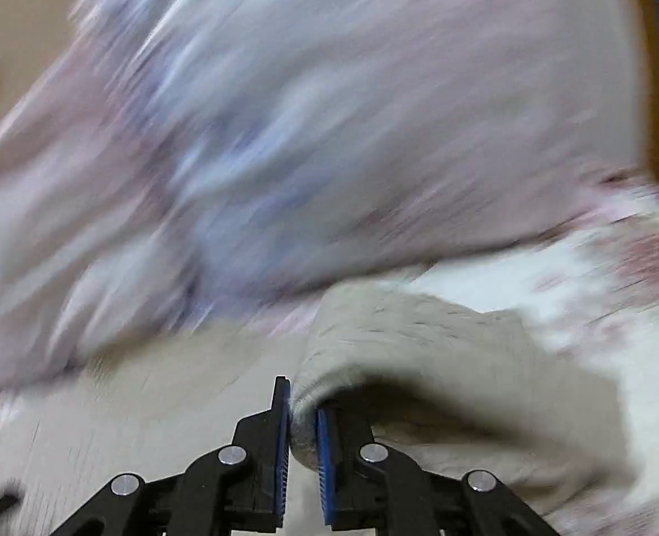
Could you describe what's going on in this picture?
A black two-fingered gripper is pinching a fold of beige fabric and lifting part of it. Behind it are soft, pale pillows with faint pink and blue patterning, blurred as if the camera is moving. A white cloth with reddish-pink patterning shows on the right.

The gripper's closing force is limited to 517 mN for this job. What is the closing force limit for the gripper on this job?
The closing force limit is 517 mN.

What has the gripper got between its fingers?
A fold of beige fabric

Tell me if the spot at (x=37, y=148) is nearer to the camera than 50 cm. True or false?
True

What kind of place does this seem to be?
A bed with pillows and bedding

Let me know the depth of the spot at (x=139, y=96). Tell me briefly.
27.3 cm, roughly.

